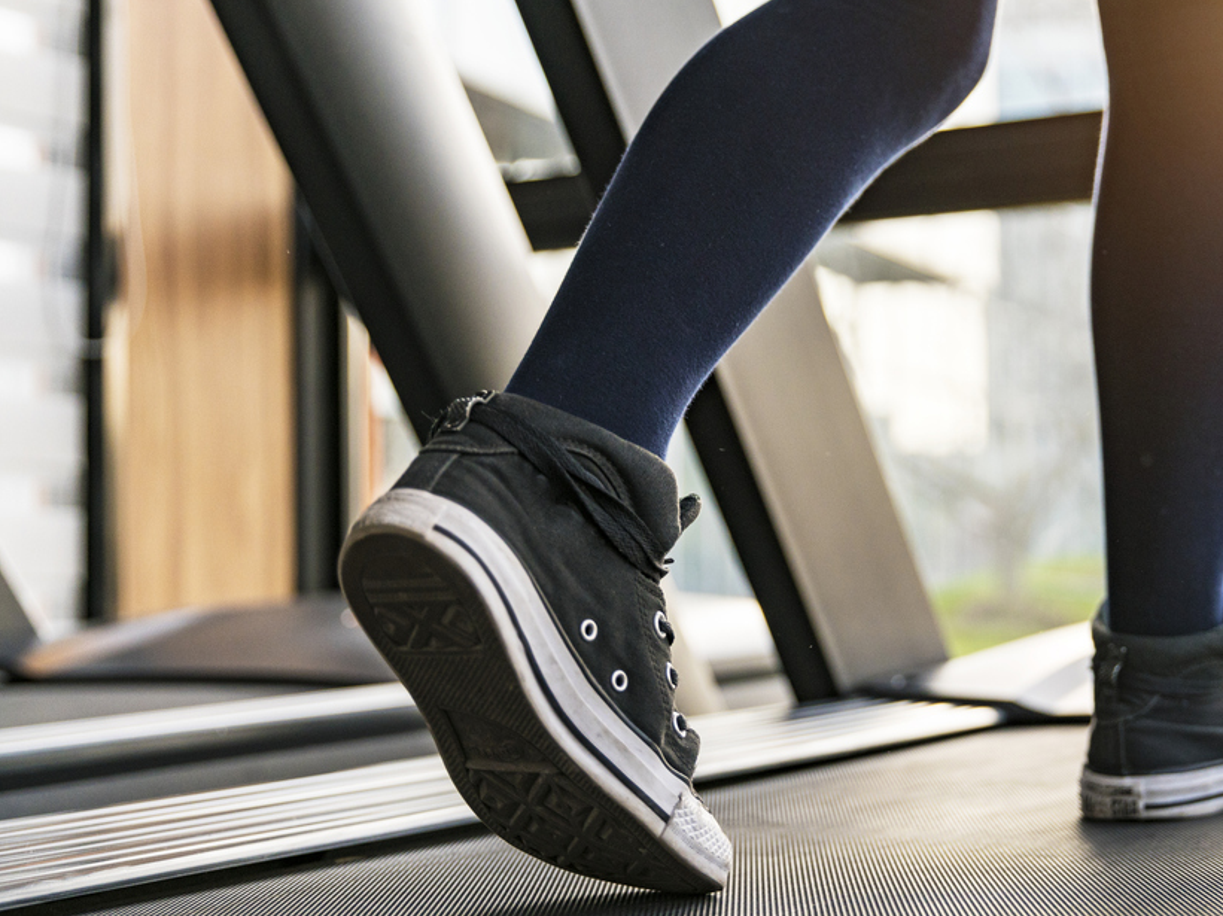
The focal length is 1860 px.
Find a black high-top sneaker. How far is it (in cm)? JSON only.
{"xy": [544, 636], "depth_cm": 91.2}
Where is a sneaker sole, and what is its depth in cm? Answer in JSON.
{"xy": [519, 703], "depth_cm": 90.2}
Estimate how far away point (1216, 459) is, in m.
1.287
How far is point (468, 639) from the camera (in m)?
0.899
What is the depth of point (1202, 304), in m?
1.274
